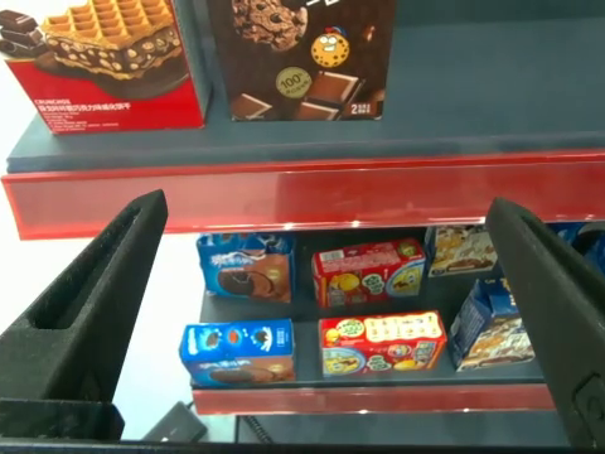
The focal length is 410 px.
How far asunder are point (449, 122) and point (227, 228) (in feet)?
0.459

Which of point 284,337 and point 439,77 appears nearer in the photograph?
point 439,77

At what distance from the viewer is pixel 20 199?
9.02 inches

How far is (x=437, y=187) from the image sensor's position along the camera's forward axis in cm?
22.6

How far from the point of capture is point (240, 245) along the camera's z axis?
1.795 feet

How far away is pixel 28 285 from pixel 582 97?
5.067ft

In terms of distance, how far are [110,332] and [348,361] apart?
444mm

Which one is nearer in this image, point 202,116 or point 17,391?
point 17,391

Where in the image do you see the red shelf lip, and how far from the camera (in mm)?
(395, 189), 227 mm

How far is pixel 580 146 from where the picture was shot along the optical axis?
0.222 metres

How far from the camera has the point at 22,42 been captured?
19.8cm

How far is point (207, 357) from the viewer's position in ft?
1.558

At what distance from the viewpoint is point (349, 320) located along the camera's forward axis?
49.7 cm

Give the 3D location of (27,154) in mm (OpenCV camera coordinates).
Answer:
(-156, -41, 228)

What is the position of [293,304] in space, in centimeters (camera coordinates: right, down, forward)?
(-1.4, 11.4, 60.3)

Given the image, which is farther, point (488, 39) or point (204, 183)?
point (488, 39)

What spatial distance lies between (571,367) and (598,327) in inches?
0.50

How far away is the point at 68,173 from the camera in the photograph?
0.225 m
